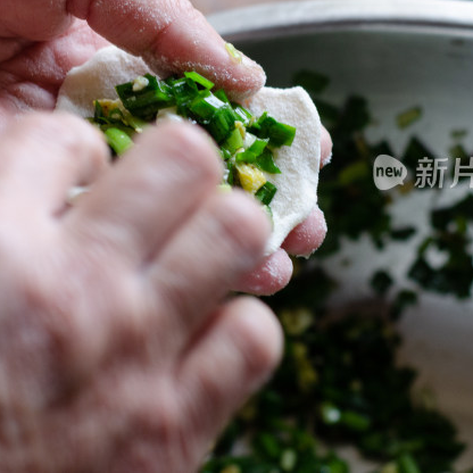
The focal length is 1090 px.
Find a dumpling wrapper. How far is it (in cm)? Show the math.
Location: (266, 99)
Endpoints: (75, 67), (318, 172)
Apparent size = sqrt((318 - 75)^2 + (172 - 67)^2) = 265 px
True size: about 8.3 cm
Depth = focal length * true size / apparent size = 1090 * 8.3 / 265 = 34.1 cm
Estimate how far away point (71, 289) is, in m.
0.240
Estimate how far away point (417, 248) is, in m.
0.443
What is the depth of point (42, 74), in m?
0.355
